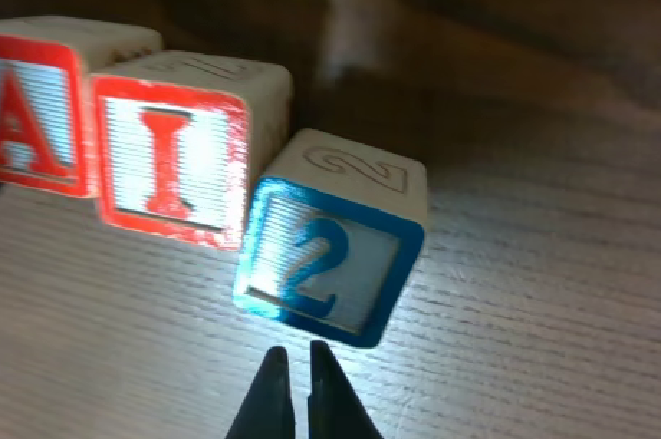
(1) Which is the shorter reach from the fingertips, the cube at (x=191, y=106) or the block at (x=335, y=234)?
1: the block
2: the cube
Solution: 1
